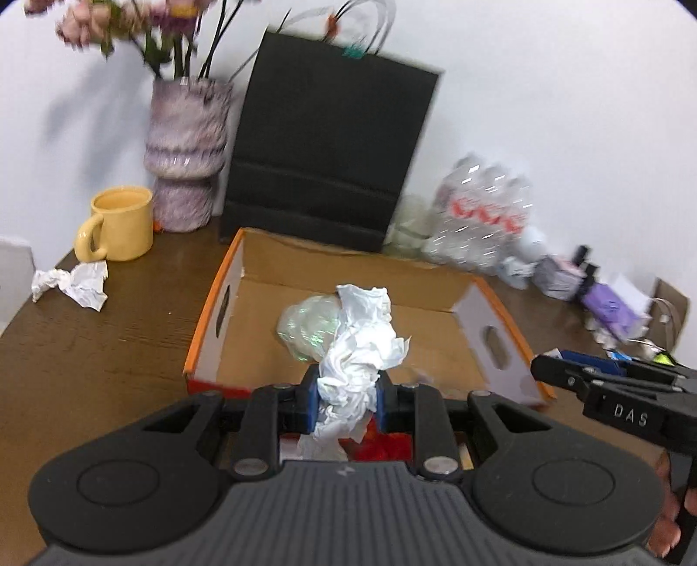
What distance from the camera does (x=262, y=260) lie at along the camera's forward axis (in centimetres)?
39.3

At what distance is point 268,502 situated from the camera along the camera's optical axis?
0.048 m

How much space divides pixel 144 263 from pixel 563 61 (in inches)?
32.93

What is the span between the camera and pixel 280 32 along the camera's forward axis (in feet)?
1.066

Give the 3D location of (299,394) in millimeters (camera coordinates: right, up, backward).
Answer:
(-16, -34, -104)

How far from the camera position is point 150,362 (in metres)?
0.268

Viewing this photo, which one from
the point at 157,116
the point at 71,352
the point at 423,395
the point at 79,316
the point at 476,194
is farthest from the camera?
the point at 476,194

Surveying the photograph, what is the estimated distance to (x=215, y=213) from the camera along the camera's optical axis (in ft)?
1.768

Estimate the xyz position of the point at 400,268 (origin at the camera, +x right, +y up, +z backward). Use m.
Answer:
(0.072, 0.031, -0.427)

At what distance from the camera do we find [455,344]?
0.421m

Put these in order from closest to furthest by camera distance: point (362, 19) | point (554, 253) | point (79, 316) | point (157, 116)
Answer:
point (79, 316), point (157, 116), point (362, 19), point (554, 253)

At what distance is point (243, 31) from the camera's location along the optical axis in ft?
1.245

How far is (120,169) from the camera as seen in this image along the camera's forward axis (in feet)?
1.580

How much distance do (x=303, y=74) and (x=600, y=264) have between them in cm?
89.7

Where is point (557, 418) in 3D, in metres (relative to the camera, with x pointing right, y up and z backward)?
(0.282, -0.169, -0.344)

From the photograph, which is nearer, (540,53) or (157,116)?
(157,116)

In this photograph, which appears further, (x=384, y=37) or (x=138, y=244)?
(x=384, y=37)

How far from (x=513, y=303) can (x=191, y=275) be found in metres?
0.564

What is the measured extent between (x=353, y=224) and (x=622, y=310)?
60.4 centimetres

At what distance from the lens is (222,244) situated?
471 millimetres

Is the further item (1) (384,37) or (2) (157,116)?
(1) (384,37)

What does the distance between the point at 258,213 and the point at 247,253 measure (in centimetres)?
10.5

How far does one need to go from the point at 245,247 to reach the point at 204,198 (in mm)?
167
